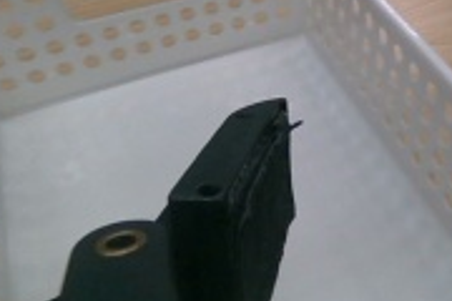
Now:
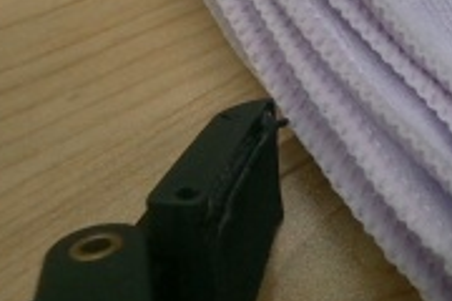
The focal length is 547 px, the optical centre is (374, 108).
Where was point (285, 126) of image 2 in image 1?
on the gripper
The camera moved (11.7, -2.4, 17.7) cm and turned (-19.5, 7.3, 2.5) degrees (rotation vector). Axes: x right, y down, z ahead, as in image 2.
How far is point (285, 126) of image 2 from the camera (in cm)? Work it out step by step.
Match in image 1: it moves with the camera, so can't triangulate
Depth by eye ≈ 10.0 cm
